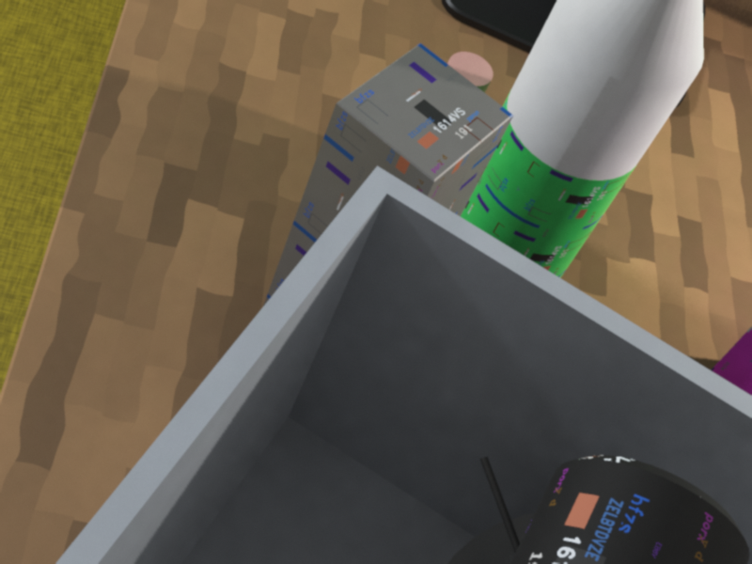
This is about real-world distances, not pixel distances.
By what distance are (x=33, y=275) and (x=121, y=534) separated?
1130 millimetres

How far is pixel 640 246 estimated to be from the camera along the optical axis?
0.924 meters

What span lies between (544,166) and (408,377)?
153 mm

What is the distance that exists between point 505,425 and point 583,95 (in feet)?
0.605

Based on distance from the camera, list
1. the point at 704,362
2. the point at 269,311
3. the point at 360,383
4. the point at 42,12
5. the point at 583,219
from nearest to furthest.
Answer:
1. the point at 269,311
2. the point at 360,383
3. the point at 583,219
4. the point at 704,362
5. the point at 42,12

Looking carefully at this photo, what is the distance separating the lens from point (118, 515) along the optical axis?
0.456 meters

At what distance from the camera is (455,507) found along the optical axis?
73.0 centimetres

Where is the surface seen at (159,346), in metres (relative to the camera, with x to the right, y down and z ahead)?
(-0.133, 0.040, 0.761)

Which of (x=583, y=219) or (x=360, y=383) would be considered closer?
(x=360, y=383)

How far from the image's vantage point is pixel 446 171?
0.621 m

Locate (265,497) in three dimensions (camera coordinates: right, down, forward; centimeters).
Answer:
(-6.4, 12.5, 71.8)

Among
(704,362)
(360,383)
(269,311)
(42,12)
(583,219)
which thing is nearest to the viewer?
(269,311)

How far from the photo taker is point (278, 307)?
53.0 centimetres

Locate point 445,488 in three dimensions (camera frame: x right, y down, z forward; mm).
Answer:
(40, 120, 723)

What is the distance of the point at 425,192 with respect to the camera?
0.622 meters

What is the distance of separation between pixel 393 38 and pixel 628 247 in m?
0.250

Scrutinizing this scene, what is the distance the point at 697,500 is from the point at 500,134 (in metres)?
0.248

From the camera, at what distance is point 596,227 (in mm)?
923

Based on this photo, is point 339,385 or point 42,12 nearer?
point 339,385

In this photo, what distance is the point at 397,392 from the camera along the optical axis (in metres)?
0.684

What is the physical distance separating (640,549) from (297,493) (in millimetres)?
289

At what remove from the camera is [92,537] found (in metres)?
0.449

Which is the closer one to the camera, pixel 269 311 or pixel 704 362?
pixel 269 311
